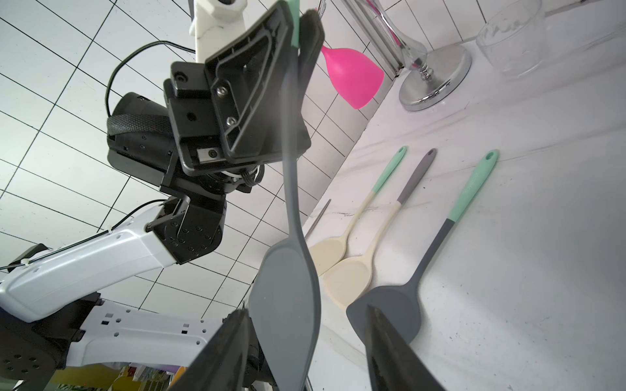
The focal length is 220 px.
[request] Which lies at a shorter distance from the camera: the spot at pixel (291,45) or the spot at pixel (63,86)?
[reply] Comparing how far the spot at pixel (291,45) and the spot at pixel (63,86) are from the camera, the nearer is the spot at pixel (291,45).
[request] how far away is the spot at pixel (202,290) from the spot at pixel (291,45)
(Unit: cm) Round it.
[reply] The Euclidean distance from the spot at pixel (291,45) to the spot at pixel (202,290) measures 73 centimetres.
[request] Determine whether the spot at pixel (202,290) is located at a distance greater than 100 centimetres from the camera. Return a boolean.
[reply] False
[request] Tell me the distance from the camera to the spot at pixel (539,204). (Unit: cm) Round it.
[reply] The camera is separated from the spot at pixel (539,204) by 26 centimetres.
